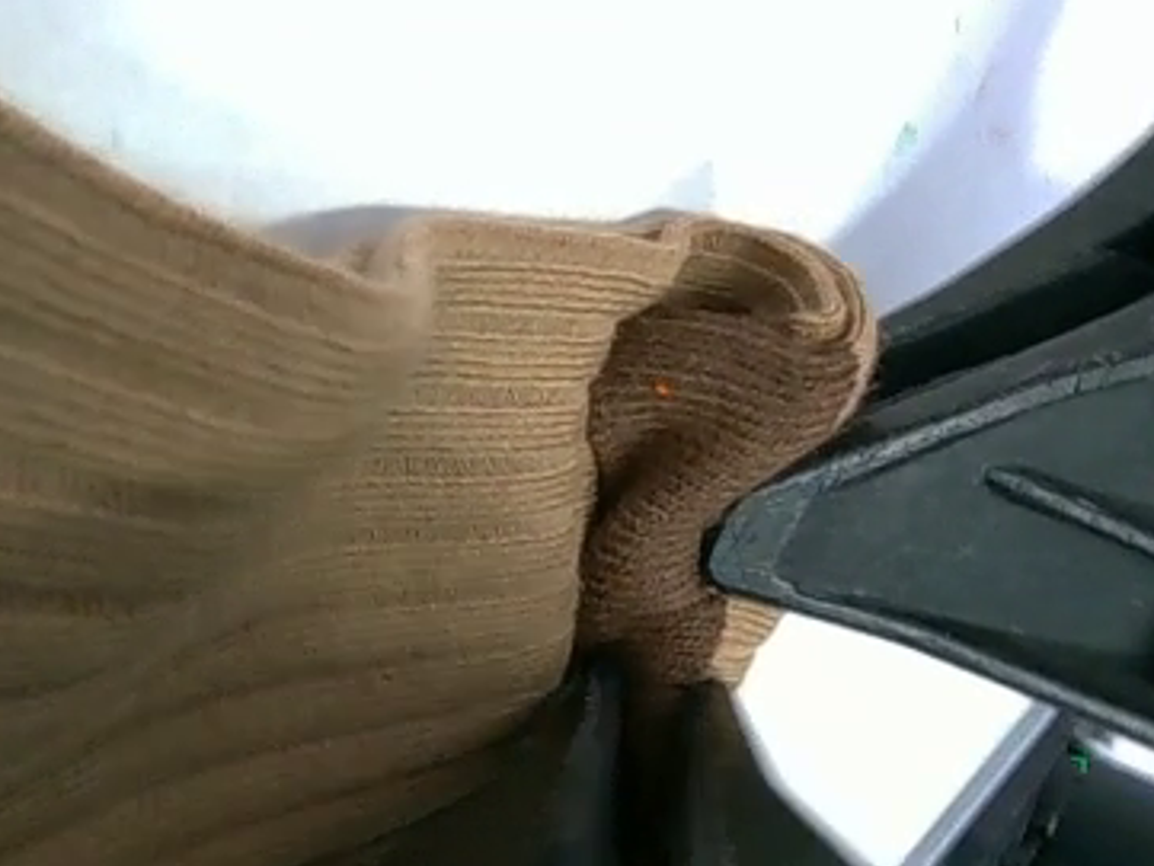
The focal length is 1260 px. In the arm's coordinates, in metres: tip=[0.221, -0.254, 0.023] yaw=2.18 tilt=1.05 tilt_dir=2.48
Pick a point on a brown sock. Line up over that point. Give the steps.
Brown sock: pixel (148, 557)
Where the gripper would land: (658, 700)
Offset right in the image ≈ -0.051 m
Offset up in the image ≈ 0.049 m
Image right, in the arm's axes = (cos(yaw), sin(yaw)) = (cos(2.18), sin(2.18)) = (-0.572, 0.820)
Image up, in the arm's axes = (-sin(yaw), cos(yaw)) = (-0.820, -0.572)
Move = offset right * image right + offset up * image up = -0.051 * (-0.572, 0.820) + 0.049 * (-0.820, -0.572) = (-0.011, -0.070) m
Target = tip + move = (0.221, -0.254) + (-0.011, -0.070) = (0.210, -0.324) m
Distance to move = sqrt((-0.011)^2 + (-0.070)^2) = 0.071 m
Lined up already (within 0.02 m)? 0.071 >= 0.02, so no
